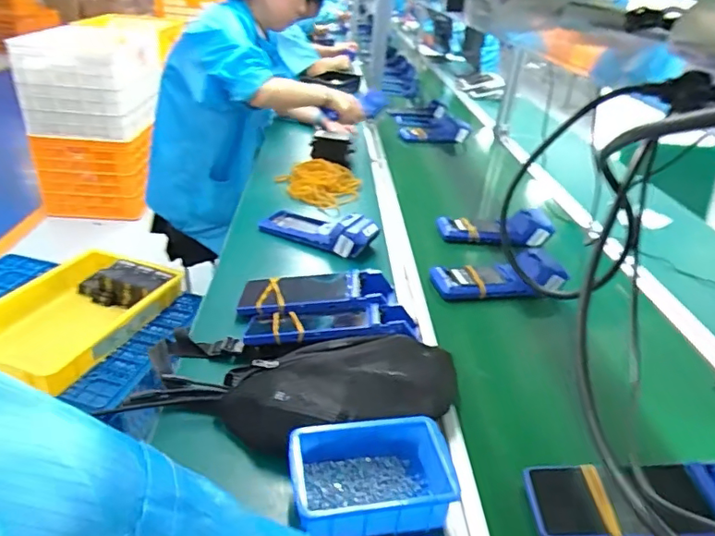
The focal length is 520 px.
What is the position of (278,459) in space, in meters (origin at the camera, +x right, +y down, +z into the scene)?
(-0.075, 0.181, 0.495)

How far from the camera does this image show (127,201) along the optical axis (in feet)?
7.132

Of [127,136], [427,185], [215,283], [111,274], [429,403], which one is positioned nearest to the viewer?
[429,403]

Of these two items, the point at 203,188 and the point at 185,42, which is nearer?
the point at 185,42

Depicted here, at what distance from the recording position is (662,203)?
1155mm

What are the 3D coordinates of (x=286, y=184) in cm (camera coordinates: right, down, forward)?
(-15.4, -18.2, 113.9)

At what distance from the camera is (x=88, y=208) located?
2181 millimetres

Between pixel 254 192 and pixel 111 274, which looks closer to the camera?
pixel 254 192

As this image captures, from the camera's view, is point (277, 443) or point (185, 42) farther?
point (185, 42)

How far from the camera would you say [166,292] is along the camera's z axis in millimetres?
1246

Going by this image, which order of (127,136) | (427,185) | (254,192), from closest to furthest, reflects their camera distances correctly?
(254,192)
(427,185)
(127,136)

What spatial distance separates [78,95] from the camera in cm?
192.5

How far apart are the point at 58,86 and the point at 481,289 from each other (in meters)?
1.799

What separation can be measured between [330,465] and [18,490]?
14.85 inches

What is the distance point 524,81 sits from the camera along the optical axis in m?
1.735

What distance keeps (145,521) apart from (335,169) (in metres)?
1.050

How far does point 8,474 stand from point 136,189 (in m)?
2.156

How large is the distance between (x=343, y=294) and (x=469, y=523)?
1.086 feet

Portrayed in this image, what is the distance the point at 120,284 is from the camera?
48.38 inches

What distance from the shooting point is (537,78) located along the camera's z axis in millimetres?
1714

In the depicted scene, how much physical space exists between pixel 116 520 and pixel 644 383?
2.611 feet

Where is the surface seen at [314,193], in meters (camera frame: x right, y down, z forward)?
(-0.091, -0.157, 1.105)

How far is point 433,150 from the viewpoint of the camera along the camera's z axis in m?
1.642
